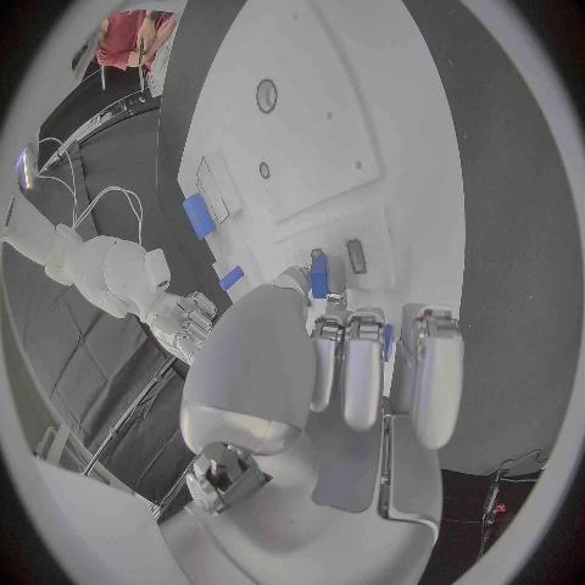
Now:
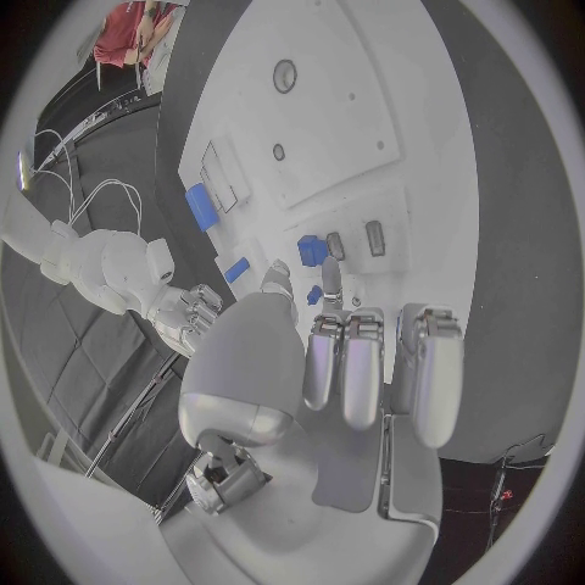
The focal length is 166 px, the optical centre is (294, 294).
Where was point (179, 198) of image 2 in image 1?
[178, 206]
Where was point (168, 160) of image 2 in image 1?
[168, 167]
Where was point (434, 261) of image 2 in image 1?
[417, 279]
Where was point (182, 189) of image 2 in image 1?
[181, 197]
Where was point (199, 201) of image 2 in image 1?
[196, 212]
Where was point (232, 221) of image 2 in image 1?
[226, 231]
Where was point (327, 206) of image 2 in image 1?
[311, 223]
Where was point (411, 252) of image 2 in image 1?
[392, 270]
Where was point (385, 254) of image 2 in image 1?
[366, 272]
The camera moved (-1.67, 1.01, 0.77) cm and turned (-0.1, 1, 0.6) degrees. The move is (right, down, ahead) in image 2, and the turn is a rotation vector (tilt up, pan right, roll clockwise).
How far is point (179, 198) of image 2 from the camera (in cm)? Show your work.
In image 1: (178, 206)
Lens distortion: too large to triangulate
Depth by eye: about 35.2 cm
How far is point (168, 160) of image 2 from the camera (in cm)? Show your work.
In image 1: (168, 167)
Lens distortion: too large to triangulate
Depth by eye: about 28.2 cm
